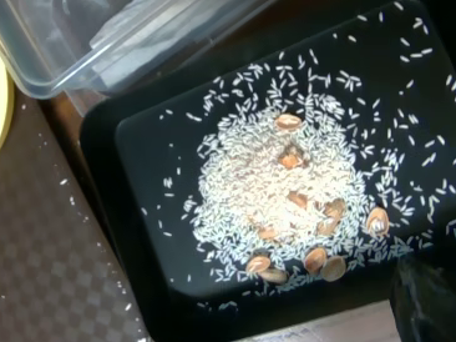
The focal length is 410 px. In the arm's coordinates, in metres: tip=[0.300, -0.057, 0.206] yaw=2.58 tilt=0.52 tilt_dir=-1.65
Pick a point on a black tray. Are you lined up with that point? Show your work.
Black tray: pixel (125, 136)
Going straight down, the gripper lands at: (261, 196)
Gap right in the image ≈ -0.110 m
Gap up in the image ≈ 0.045 m
Image right, in the arm's axes = (cos(yaw), sin(yaw)) = (cos(2.58), sin(2.58)) = (-0.846, 0.533)
Image up, in the arm's axes = (-sin(yaw), cos(yaw)) = (-0.533, -0.846)
Move = gap right × image right + gap up × image up = -0.110 × (-0.846, 0.533) + 0.045 × (-0.533, -0.846) = (0.069, -0.097) m
New position = tip + move = (0.300, -0.057) + (0.069, -0.097) = (0.369, -0.154) m
Distance to move = √(0.069² + (-0.097)²) = 0.119 m
Lined up (within 0.02 m)? 0.119 ≥ 0.02, so no
